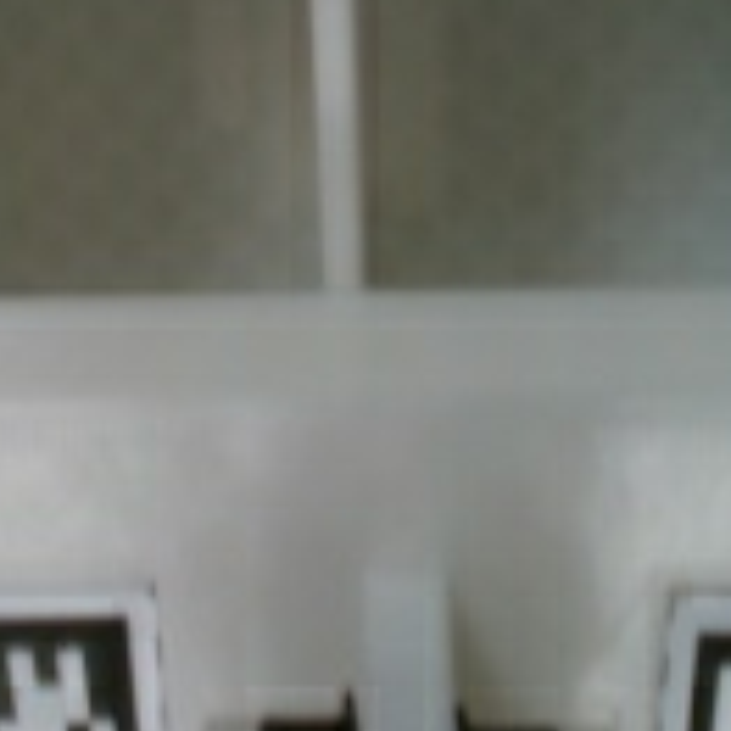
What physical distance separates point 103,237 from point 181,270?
1.2cm

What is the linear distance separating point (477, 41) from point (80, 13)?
0.056m

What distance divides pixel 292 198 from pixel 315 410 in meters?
0.062

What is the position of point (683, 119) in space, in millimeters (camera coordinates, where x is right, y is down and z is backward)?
(46, -20, -129)

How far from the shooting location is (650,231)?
13.3cm

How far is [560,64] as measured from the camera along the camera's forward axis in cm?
12.7

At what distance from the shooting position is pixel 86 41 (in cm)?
12.3

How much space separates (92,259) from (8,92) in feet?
0.058

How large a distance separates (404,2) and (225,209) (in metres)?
0.031

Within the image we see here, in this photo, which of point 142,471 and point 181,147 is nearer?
point 142,471

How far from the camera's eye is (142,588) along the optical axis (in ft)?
0.241

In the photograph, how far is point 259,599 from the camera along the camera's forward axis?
0.074 meters

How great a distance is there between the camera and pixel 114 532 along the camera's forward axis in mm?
72

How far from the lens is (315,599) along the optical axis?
7.4cm

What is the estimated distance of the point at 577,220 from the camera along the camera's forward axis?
5.23 inches

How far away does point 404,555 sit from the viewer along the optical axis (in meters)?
0.073

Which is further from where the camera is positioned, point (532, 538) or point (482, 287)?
point (482, 287)

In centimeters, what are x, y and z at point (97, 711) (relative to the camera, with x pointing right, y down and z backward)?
(-2.3, 1.7, -7.7)

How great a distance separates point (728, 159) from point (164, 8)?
0.082 metres

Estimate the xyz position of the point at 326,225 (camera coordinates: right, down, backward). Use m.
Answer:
(-0.004, -0.007, -0.083)

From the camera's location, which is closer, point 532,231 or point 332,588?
point 332,588
